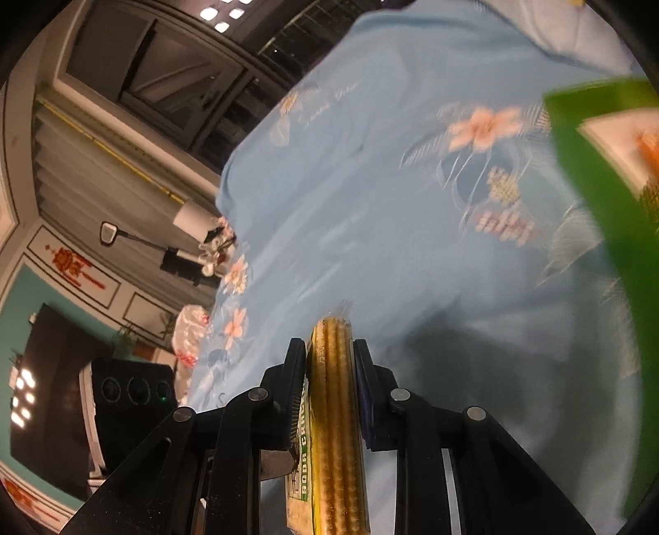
Which of the spot at pixel (497, 367) and the spot at pixel (214, 352) is the camera farther from? Return JSON.
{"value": "spot at pixel (214, 352)"}
Which one's further back, the spot at pixel (296, 144) or the spot at pixel (197, 156)? Return JSON.
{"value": "spot at pixel (197, 156)"}
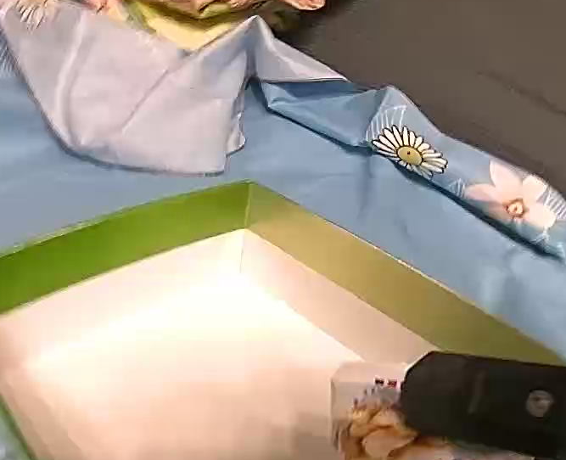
Which of the spot at pixel (443, 425) and the spot at pixel (42, 92) is the camera farther from? Return JSON.
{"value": "spot at pixel (42, 92)"}
Which one's further back, the spot at pixel (8, 159) or the spot at pixel (423, 279)? Return JSON.
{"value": "spot at pixel (8, 159)"}
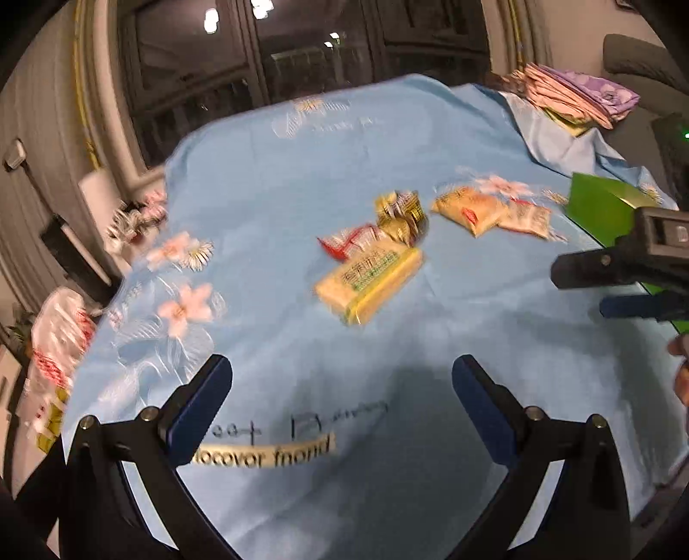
Which of the spot at pixel (135, 287) and the spot at pixel (172, 200) is the camera farther from? Return JSON.
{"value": "spot at pixel (172, 200)"}
Which one's further back, the spot at pixel (345, 209) or the spot at pixel (433, 360)? Return JSON.
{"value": "spot at pixel (345, 209)"}
